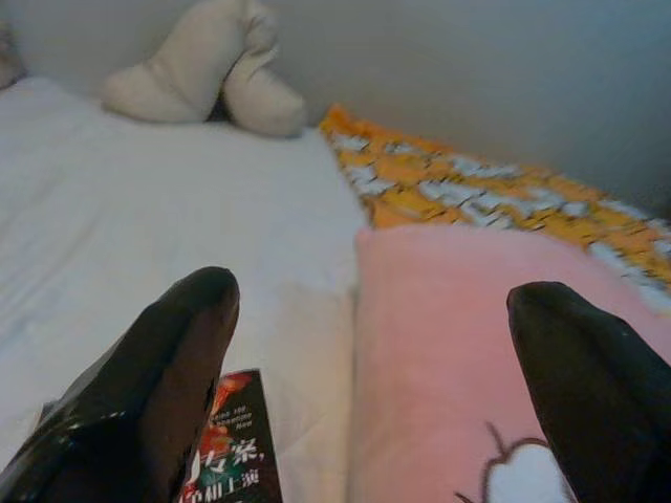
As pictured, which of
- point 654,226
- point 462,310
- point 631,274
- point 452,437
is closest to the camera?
point 452,437

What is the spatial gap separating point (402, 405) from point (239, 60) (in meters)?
0.94

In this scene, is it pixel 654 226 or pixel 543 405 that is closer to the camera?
pixel 543 405

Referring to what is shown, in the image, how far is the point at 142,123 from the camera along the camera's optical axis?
0.90 meters

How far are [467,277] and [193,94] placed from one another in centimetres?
84.9

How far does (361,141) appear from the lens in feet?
3.61

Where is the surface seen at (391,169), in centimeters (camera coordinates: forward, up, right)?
(94.5, 18.2, 11.6)

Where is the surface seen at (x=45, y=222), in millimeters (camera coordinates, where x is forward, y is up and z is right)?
(487, 33, -336)

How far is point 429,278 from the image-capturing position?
32.9cm

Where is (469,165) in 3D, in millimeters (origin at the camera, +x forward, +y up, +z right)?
(1160, 235, 352)

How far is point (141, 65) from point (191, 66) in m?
0.12

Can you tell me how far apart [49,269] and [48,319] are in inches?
3.21

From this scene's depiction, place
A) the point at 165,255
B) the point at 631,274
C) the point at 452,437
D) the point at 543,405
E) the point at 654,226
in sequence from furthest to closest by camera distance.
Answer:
the point at 654,226, the point at 631,274, the point at 165,255, the point at 452,437, the point at 543,405

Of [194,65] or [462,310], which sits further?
[194,65]

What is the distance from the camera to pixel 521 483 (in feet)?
0.61

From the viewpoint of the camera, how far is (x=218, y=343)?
0.294ft

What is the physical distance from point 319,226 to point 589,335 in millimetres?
570

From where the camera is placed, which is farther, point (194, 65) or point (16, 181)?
point (194, 65)

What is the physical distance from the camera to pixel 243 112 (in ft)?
3.25

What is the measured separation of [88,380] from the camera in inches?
2.41

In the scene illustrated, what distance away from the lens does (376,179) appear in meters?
0.86

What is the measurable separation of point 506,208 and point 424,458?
29.62 inches

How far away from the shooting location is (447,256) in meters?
0.36
